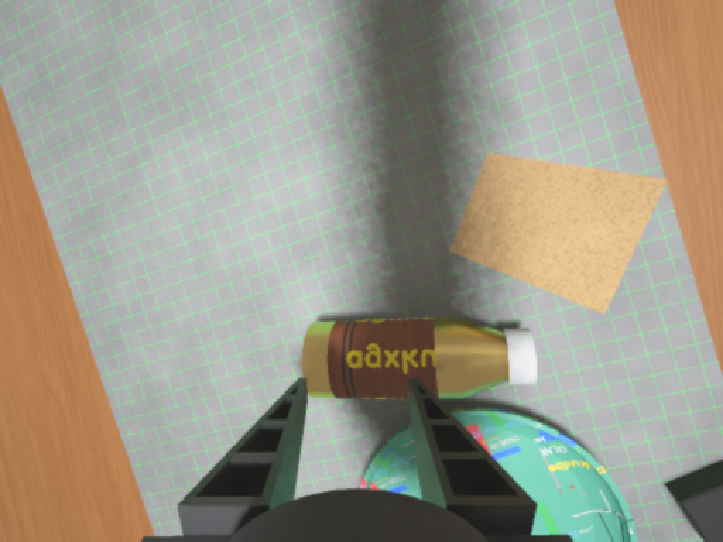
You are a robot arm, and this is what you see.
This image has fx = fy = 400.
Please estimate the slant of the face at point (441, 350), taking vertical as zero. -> 64 deg
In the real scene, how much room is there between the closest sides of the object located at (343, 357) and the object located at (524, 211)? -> 2.4 cm
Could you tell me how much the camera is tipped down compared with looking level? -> 76 deg
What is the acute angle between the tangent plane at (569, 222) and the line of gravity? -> 51 deg
